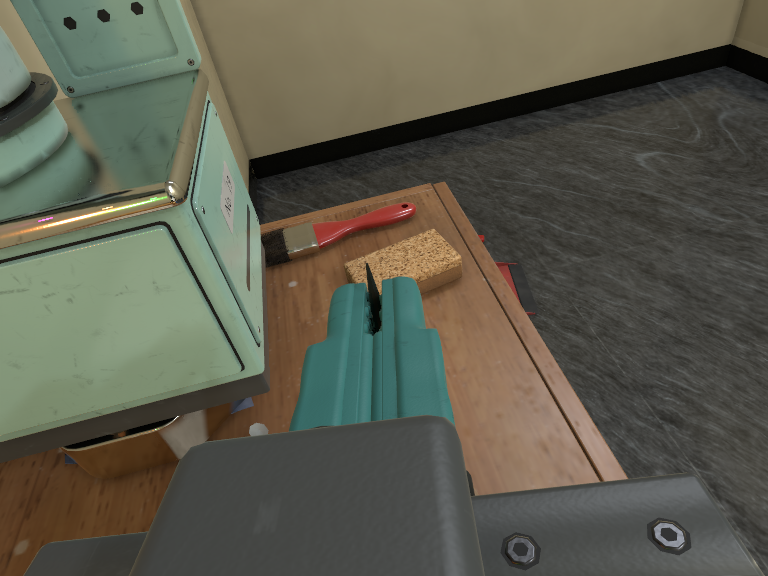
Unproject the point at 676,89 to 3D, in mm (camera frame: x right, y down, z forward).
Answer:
(1461, -992, 2522)

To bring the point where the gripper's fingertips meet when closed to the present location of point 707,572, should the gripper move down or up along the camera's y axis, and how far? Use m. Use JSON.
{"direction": "down", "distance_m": 0.023}

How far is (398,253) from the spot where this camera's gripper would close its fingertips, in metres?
0.378

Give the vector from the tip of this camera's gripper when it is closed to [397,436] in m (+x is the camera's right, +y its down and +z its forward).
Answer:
(0.002, 0.006, -0.105)

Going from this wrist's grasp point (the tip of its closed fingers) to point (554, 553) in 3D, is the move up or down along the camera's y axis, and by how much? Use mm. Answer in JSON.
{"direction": "down", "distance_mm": 23}

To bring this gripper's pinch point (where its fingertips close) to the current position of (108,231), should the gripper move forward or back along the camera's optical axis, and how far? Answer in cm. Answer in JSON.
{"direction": "forward", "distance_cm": 11.7}

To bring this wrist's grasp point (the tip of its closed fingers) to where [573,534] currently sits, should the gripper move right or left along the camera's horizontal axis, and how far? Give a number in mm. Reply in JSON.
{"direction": "right", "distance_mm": 25}

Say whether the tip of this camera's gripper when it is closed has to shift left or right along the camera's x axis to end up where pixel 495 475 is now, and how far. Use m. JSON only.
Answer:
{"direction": "right", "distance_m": 0.082}

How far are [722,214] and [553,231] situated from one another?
22.54 inches

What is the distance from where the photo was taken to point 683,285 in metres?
1.548

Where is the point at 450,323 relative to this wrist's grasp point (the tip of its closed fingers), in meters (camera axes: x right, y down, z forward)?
(0.065, 0.025, 0.329)

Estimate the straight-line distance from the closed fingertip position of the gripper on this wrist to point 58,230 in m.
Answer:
0.205

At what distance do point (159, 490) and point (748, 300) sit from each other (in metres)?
1.636

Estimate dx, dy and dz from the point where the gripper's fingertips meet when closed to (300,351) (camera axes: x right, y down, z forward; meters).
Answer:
(-0.080, 0.052, 0.332)

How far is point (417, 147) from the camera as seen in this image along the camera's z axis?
2.495 meters

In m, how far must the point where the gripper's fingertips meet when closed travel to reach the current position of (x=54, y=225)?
0.205

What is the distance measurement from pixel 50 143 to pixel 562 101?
104.79 inches

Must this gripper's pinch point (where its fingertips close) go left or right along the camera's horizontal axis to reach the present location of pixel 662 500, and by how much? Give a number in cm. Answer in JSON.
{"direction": "right", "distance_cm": 3.7}

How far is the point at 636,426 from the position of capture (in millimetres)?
1232

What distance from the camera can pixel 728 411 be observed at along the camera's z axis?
122.4 cm
